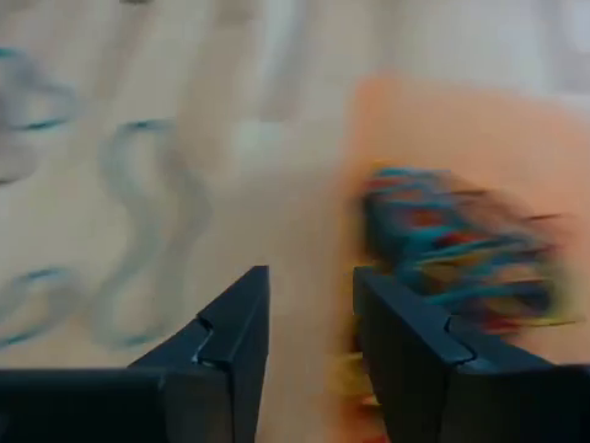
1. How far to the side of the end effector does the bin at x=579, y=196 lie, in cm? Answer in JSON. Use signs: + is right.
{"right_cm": 18.8}
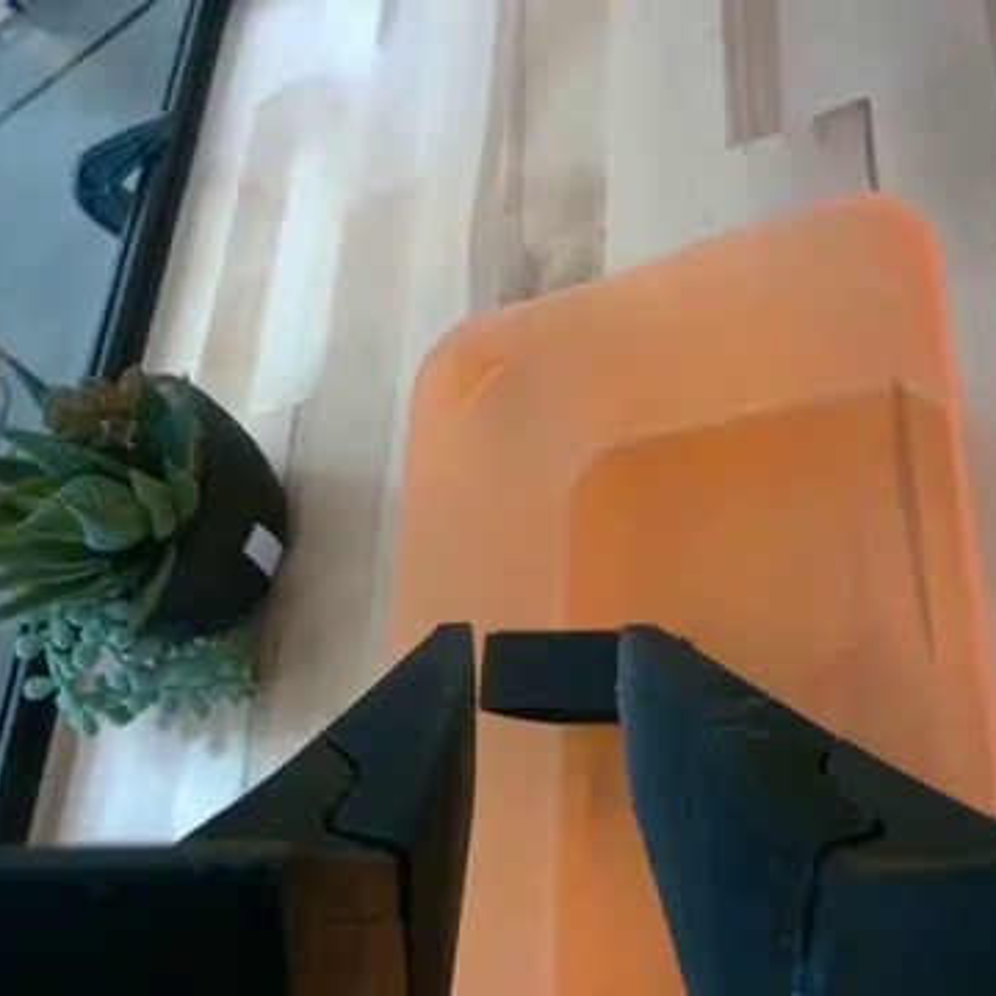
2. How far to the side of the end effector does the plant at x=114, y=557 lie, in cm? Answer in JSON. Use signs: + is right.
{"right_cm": -12.1}
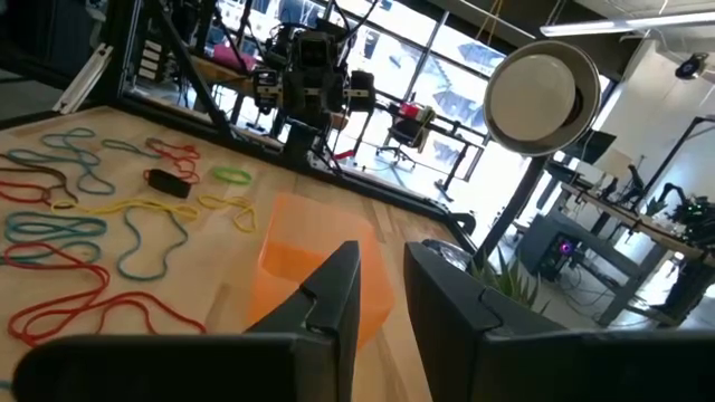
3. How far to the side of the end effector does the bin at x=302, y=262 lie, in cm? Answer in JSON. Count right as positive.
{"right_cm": -7.7}
